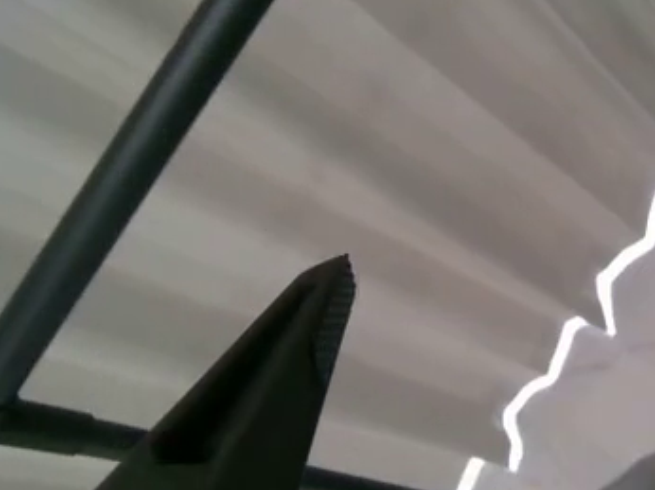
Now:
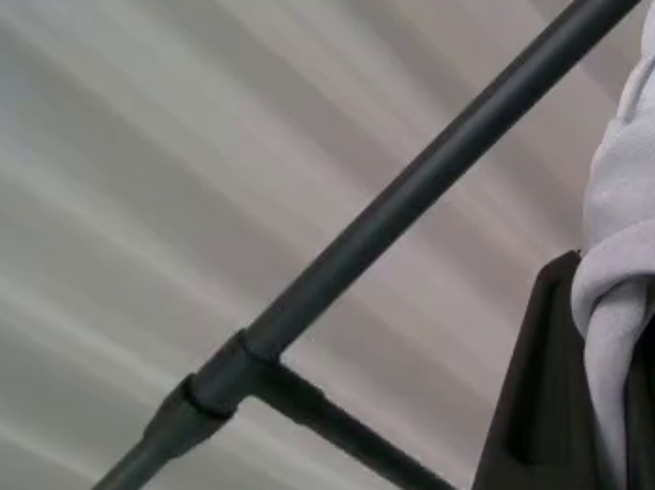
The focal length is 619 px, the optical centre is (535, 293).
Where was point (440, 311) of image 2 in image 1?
[226, 262]
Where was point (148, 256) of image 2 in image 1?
out of view
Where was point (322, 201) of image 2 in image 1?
[36, 171]
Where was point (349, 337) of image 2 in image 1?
[126, 315]
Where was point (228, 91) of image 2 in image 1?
out of view
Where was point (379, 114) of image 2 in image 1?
[76, 54]
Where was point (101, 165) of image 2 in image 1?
out of view
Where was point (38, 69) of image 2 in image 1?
out of view
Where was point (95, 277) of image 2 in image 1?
out of view
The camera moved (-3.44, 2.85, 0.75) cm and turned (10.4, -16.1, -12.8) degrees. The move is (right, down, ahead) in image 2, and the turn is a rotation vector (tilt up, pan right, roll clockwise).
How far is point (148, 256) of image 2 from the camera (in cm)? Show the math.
Same point in image 1: out of view, so can't triangulate
Depth ≈ 88.3 cm
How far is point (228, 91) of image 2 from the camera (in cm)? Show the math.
Same point in image 1: out of view, so can't triangulate
Depth ≈ 83.0 cm
